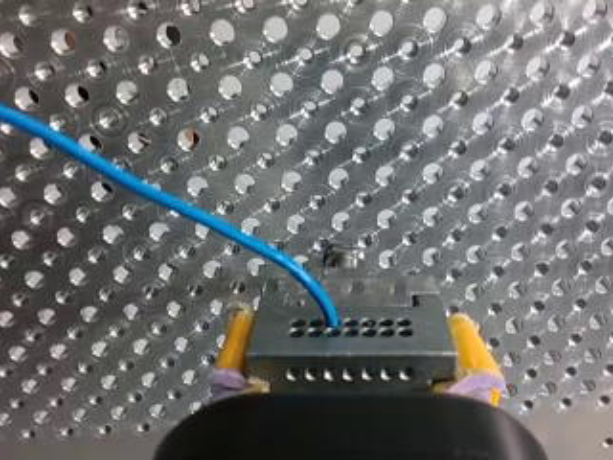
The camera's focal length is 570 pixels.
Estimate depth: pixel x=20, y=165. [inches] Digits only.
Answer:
9.8
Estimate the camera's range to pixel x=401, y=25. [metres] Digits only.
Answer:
0.219
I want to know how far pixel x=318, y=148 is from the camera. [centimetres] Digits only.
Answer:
24.0
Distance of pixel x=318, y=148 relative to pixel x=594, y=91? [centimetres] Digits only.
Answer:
11.3
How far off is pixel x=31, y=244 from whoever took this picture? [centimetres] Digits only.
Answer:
26.4
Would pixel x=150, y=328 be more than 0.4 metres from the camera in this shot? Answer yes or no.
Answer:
no
